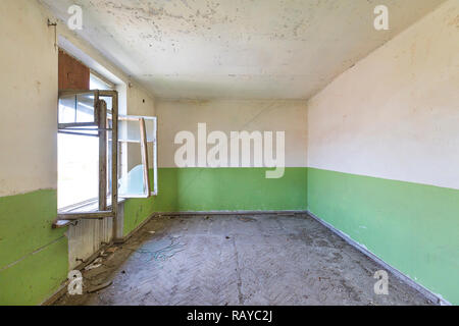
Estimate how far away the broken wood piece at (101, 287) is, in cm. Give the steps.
Edge pixels: (87, 292), (112, 281)
True span ≈ 30.0 cm
Apparent span = √((112 - 87)² + (292 - 281)²) = 27 px
Focal length ≈ 190 px
Depth = focal length × true span / apparent span = 190 × 30.0 / 27 = 211.1 cm
